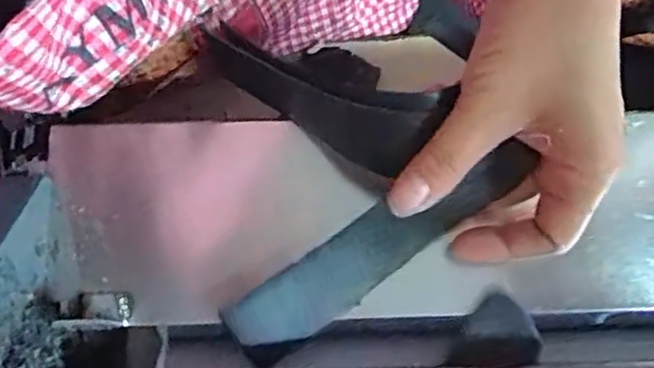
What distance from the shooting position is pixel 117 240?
0.384 meters

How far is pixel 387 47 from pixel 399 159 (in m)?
0.293

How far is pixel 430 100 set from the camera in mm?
287

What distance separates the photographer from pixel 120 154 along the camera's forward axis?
37.8 centimetres

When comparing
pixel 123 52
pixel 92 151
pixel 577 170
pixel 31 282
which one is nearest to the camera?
pixel 123 52

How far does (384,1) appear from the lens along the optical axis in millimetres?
537

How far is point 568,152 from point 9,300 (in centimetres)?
23.8

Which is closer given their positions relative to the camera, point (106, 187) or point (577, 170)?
point (577, 170)

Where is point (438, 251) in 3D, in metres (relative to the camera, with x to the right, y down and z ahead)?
(0.055, 0.033, 0.330)

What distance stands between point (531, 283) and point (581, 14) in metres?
0.131

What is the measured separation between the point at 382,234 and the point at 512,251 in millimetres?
60

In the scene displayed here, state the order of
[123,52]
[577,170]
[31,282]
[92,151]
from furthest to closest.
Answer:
[92,151] > [31,282] > [577,170] > [123,52]

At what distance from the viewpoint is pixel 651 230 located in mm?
328

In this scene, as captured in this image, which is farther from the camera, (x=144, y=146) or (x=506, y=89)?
(x=144, y=146)

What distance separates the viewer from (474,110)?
0.274 metres

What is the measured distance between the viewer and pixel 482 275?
1.075ft

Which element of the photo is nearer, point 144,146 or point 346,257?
point 346,257

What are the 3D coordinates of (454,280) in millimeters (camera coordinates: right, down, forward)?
(62, 47, 329)

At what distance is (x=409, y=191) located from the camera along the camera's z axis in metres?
0.288

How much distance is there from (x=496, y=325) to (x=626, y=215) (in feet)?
0.284

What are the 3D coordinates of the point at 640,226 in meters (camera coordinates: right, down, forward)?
(0.153, 0.021, 0.329)

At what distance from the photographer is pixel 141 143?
0.378m

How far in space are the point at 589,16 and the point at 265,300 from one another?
0.182 metres
